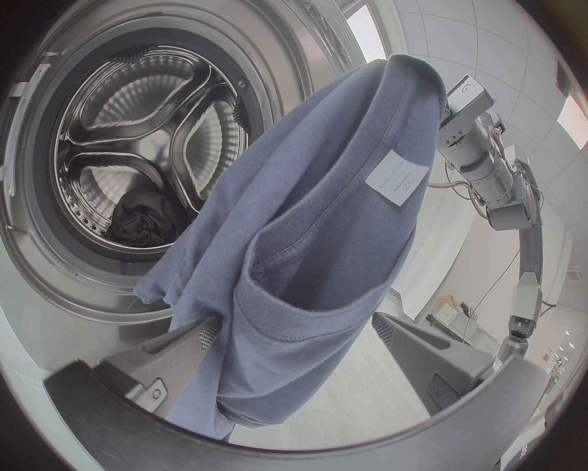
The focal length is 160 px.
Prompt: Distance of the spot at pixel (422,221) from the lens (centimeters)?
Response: 199.9 cm or so.

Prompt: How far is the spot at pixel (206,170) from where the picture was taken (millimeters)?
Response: Estimated at 430 mm.

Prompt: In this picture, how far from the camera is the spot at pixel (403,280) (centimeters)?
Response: Close to 214.3 cm.

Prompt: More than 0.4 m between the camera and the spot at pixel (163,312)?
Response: Nope.

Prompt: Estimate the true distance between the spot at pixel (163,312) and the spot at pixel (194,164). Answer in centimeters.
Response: Approximately 39.1 cm.

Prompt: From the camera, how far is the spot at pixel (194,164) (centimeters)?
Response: Around 39.3 cm.

